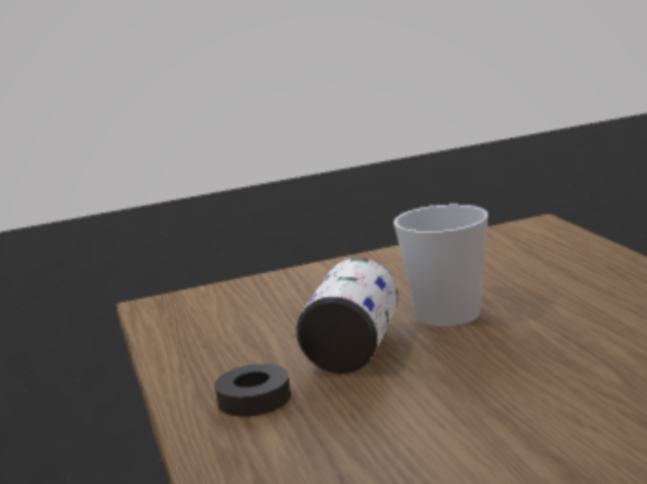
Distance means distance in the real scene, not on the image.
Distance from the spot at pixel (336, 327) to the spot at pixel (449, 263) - 5.4 inches
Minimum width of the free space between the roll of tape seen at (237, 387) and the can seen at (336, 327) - 1.0 inches
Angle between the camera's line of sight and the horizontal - 17 deg
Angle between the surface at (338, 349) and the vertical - 0 deg
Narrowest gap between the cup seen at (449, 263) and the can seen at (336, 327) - 0.7 inches
